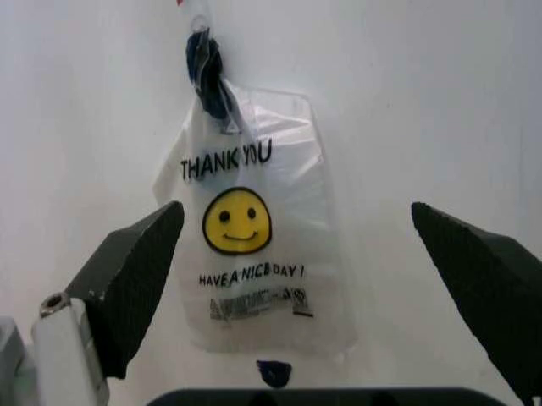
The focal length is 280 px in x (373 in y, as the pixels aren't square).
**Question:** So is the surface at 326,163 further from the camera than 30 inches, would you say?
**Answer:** No.

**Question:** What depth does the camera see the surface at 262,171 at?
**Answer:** From where the picture was taken, the surface at 262,171 is about 16.0 inches away.

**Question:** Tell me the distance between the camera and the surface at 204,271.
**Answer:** The camera is separated from the surface at 204,271 by 19.1 inches.

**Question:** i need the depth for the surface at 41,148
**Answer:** The depth of the surface at 41,148 is 21.6 inches.

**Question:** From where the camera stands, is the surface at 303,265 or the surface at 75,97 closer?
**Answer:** Looking at the surface at 303,265 and the surface at 75,97, the camera sits closer to the surface at 303,265.

